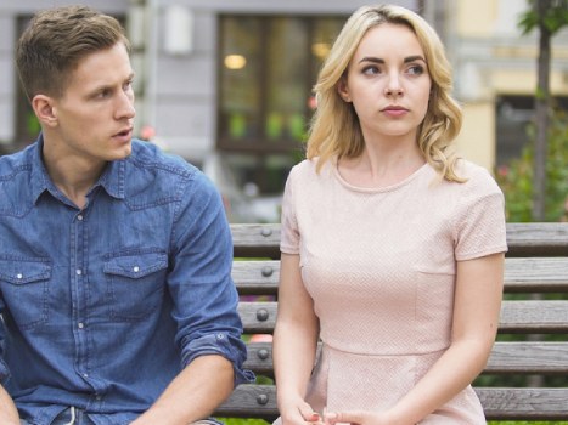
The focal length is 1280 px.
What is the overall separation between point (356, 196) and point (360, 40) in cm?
40

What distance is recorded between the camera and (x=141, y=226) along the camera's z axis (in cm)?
344

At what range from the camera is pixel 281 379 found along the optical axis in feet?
11.1

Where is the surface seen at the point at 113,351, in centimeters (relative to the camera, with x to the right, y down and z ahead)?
(-46, 38, 344)

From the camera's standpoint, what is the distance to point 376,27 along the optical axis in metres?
3.28

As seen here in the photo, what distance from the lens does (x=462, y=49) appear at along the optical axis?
1875 centimetres

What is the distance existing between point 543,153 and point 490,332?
3.55 m

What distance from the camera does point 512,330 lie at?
396 centimetres

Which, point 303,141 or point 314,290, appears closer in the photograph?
point 314,290

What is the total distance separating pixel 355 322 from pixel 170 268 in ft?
1.80

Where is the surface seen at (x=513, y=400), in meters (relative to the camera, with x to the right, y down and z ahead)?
(0.71, 0.58, 3.98)

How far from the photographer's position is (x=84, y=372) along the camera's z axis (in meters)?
3.42

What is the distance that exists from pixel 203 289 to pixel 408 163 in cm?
64

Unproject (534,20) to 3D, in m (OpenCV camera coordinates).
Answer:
(1.28, -0.98, 6.58)

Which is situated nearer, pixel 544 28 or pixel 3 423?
pixel 3 423

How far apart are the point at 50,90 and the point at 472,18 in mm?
15971

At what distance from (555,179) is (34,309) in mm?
4813

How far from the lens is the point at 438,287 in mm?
3220

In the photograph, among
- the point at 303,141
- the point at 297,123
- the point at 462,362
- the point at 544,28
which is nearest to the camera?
the point at 462,362

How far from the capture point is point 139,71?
19.1 metres

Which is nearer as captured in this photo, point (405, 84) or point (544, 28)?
point (405, 84)

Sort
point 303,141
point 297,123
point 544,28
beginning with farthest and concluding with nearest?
point 297,123
point 544,28
point 303,141

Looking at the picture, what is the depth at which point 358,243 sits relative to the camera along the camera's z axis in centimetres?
324
